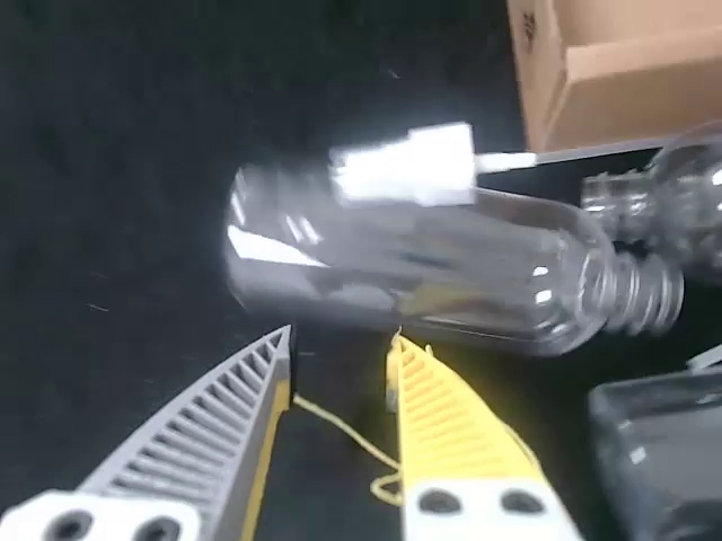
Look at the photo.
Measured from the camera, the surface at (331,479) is 0.165 m away.
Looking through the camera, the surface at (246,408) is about 0.100 m away.
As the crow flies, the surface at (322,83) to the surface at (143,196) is 0.081 m.
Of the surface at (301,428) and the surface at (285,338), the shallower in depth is the surface at (285,338).
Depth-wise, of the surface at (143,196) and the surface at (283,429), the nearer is the surface at (283,429).
